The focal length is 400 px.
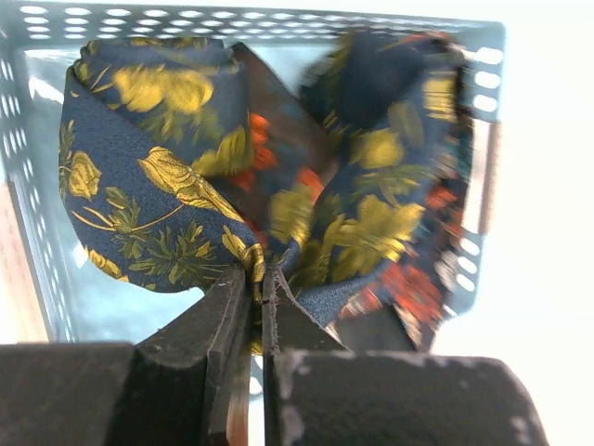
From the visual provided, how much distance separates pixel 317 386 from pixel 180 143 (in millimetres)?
152

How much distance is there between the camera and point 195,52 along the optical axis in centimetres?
17.1

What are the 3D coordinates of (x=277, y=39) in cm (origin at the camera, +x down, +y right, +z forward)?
(-10.5, -1.2, 23.1)

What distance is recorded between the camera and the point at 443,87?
19.6 centimetres

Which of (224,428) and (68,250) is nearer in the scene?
(224,428)

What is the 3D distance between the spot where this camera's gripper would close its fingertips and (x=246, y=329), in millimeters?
39

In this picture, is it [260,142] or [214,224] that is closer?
[214,224]

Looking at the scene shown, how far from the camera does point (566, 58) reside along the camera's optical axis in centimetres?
36.1

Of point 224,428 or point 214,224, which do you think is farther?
point 214,224

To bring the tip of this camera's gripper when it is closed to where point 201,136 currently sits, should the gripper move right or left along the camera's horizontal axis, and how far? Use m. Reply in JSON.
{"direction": "left", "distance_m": 0.026}

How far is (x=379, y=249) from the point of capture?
0.156m

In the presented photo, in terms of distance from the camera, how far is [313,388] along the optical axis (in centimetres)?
3.1

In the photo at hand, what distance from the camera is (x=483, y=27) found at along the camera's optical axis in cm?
25.6

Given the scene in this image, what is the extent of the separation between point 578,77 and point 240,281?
0.401 meters

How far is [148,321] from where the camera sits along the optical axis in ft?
0.851

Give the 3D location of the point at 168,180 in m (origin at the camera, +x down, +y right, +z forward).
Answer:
(-0.013, -0.040, 0.123)

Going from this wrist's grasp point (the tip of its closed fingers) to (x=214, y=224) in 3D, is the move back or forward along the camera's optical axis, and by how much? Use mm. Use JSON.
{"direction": "back", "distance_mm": 26}

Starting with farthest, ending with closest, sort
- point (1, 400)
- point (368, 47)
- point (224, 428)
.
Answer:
point (368, 47) → point (224, 428) → point (1, 400)

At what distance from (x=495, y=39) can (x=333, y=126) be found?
125 mm

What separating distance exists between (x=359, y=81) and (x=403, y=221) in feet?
0.309

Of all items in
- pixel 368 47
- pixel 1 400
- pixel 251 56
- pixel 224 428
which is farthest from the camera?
pixel 368 47

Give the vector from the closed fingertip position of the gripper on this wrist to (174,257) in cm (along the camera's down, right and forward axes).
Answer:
(-0.8, -2.4, -2.4)

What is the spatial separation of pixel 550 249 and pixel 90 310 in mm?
476

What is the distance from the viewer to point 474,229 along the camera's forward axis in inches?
11.81

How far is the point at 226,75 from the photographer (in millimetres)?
174

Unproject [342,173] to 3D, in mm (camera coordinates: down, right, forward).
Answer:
(-22, 20, 183)

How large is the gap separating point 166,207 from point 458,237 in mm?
223
